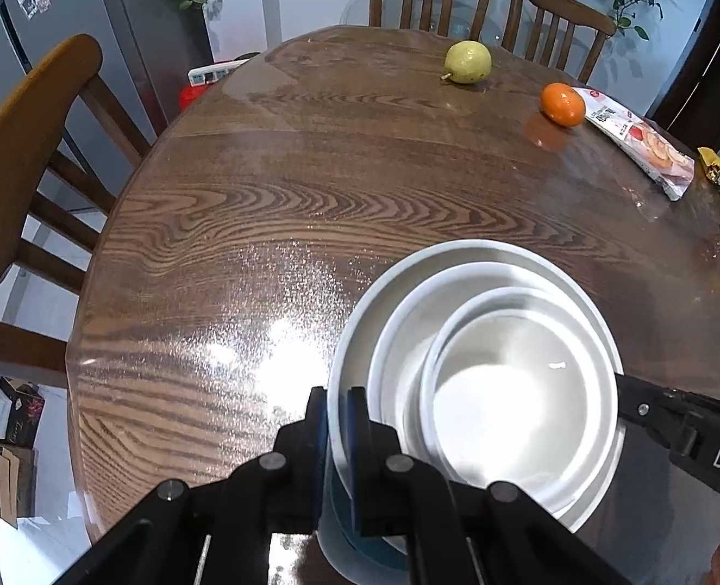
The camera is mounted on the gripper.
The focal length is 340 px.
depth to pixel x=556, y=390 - 12.4cm.
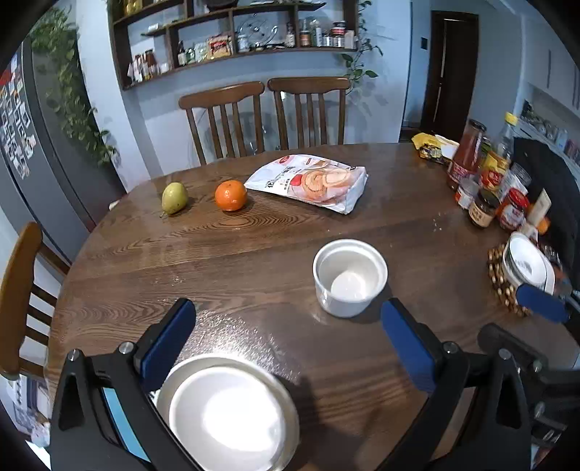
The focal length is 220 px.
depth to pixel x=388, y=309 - 10.1cm.
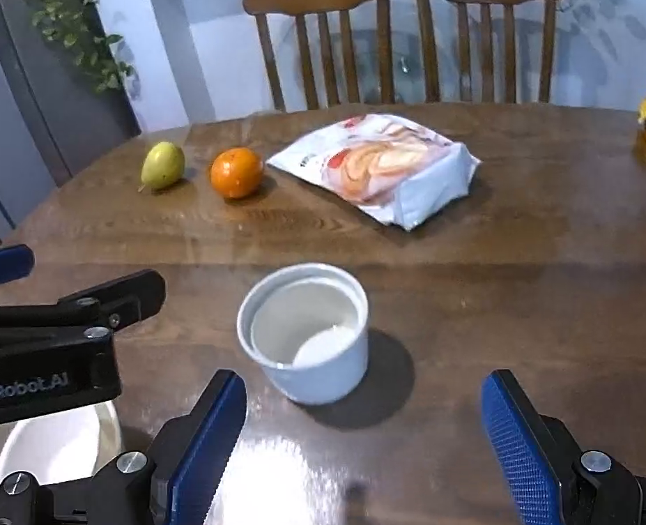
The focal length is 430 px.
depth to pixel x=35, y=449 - 26.1cm.
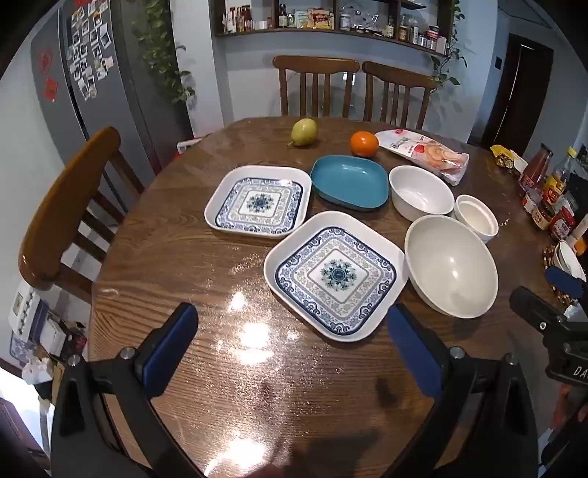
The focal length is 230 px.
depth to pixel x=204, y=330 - 22.3cm.
